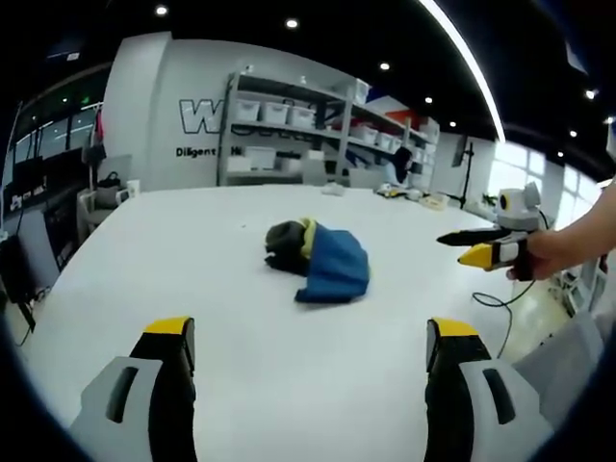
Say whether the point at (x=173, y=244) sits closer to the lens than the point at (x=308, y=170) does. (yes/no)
Yes
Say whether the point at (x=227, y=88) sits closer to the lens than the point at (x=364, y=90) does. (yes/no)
Yes
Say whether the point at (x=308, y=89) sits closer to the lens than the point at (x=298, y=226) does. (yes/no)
No
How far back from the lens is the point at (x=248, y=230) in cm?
50
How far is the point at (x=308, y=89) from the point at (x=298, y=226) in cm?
239
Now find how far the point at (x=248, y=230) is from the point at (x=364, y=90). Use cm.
313
